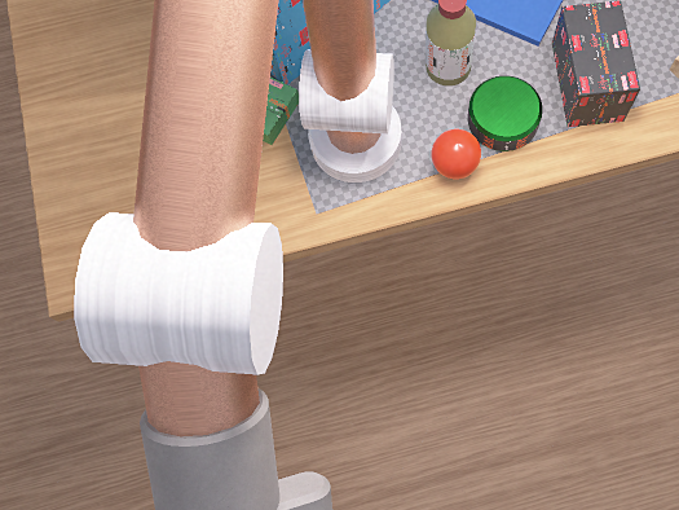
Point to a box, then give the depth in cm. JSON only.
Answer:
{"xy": [595, 64], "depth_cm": 88.3}

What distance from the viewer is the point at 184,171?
0.410 m

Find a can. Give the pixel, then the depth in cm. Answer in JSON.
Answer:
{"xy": [505, 113], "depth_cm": 92.1}

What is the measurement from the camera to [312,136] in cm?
93.4

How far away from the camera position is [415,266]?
1620 mm

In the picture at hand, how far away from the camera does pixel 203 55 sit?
403mm

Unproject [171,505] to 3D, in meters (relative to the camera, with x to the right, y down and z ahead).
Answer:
(-0.093, 0.139, 0.459)

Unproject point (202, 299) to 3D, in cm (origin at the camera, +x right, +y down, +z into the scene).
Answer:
(-6.7, 2.2, 40.7)

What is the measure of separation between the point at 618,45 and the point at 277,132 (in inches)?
15.89

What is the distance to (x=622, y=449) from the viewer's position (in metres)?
1.472

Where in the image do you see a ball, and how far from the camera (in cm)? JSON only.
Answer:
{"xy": [455, 154], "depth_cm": 89.0}

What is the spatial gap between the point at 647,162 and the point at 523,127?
0.524 feet

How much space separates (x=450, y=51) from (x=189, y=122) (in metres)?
0.559

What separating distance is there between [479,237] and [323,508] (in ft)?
3.850

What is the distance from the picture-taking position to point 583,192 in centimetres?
163.5

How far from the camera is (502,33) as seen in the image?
3.259 ft

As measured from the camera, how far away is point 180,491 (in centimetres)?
45.1
